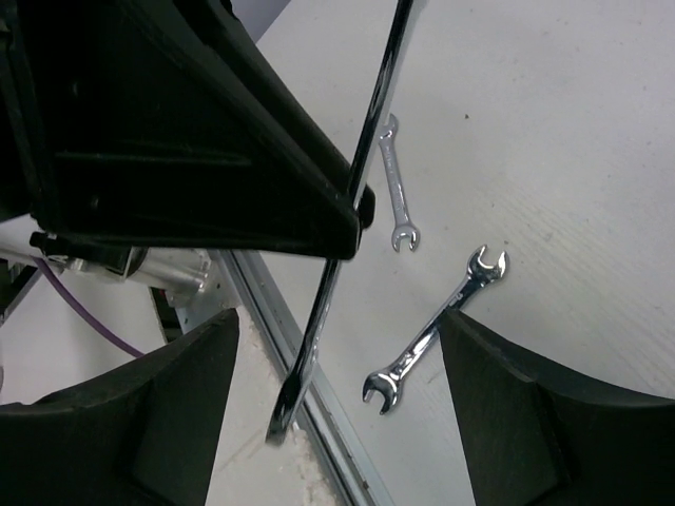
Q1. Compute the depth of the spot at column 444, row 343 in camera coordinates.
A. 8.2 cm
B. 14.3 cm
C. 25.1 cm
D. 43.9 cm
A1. B

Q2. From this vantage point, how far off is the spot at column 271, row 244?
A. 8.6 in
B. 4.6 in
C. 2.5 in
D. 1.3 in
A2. B

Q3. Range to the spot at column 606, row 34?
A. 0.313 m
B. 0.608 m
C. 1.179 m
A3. A

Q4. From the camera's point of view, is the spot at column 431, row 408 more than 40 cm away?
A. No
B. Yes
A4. A

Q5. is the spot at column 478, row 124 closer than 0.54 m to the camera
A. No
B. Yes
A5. B

